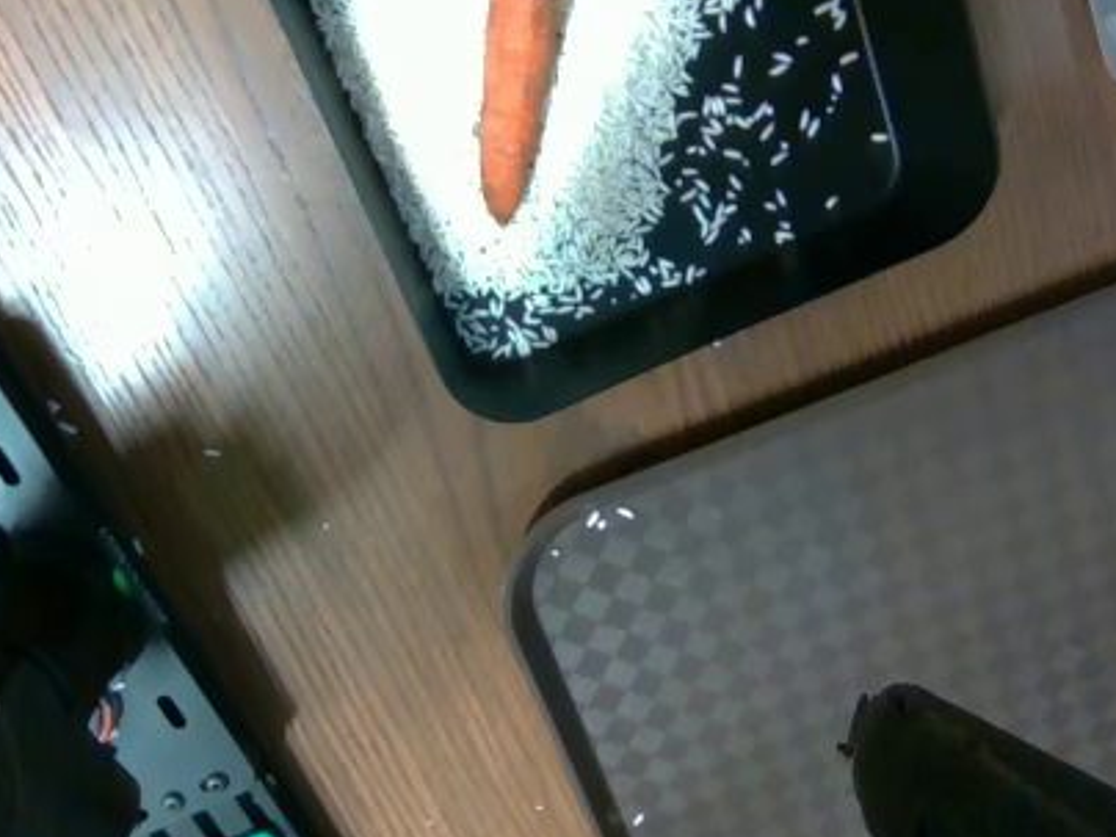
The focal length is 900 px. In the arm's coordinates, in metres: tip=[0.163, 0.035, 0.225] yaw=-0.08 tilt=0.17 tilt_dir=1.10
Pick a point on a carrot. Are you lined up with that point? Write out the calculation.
Carrot: pixel (528, 6)
Where the gripper would land: (385, 317)
Offset right in the image: about 0.044 m
Offset up in the image: about 0.100 m
Image right, in the arm's axes = (cos(yaw), sin(yaw)) = (cos(-0.08), sin(-0.08)) = (0.997, -0.080)
Image up, in the arm's axes = (-sin(yaw), cos(yaw)) = (0.080, 0.997)
Move = offset right * image right + offset up * image up = 0.044 * (0.997, -0.080) + 0.100 * (0.080, 0.997) = (0.052, 0.096) m
New position = tip + move = (0.163, 0.035) + (0.052, 0.096) = (0.215, 0.131) m
Length of the move = sqrt(0.052^2 + 0.096^2) = 0.109 m
Lined up (within 0.02 m)? 0.109 >= 0.02, so no
